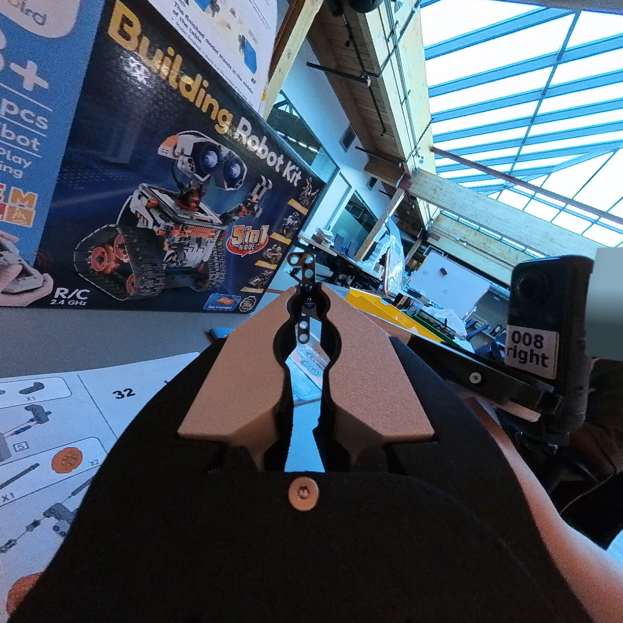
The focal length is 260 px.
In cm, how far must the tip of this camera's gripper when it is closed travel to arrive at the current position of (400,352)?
7.6

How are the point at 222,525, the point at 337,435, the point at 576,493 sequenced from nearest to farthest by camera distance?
the point at 222,525 → the point at 337,435 → the point at 576,493

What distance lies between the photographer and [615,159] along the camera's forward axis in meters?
4.581

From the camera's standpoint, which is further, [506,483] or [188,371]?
[188,371]

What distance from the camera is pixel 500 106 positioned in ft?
15.364

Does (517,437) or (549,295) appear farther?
(517,437)

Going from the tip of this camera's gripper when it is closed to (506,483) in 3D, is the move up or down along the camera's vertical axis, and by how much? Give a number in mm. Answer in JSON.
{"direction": "down", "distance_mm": 51}

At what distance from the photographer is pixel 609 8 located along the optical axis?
157.9 cm

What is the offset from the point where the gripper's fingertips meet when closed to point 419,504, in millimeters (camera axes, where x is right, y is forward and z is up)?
(20, -104, -50)

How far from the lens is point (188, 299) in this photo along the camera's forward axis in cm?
30.7

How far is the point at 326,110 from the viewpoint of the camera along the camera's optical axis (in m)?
4.925

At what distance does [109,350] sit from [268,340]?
186 mm

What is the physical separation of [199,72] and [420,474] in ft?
0.881

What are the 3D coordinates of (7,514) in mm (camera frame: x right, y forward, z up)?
(-122, 105, -81)

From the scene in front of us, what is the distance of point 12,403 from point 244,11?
0.465 meters

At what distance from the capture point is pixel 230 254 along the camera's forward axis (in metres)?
0.309

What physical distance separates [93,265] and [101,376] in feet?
0.308

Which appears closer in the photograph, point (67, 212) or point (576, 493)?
point (67, 212)

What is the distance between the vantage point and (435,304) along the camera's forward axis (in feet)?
12.012

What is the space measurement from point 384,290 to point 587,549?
3.844 ft

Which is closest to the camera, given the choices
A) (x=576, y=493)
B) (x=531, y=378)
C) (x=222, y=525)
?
(x=222, y=525)

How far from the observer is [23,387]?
14.8 centimetres

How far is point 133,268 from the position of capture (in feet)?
0.783

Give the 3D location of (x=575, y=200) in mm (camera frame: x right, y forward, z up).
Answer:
(4961, 4918, 2091)

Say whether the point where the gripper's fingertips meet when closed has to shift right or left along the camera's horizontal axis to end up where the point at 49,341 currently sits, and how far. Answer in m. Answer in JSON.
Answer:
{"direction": "left", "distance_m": 0.186}

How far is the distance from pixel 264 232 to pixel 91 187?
0.172 metres

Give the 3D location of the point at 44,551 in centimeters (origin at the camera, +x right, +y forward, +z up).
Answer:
(-10.4, 10.2, -9.4)
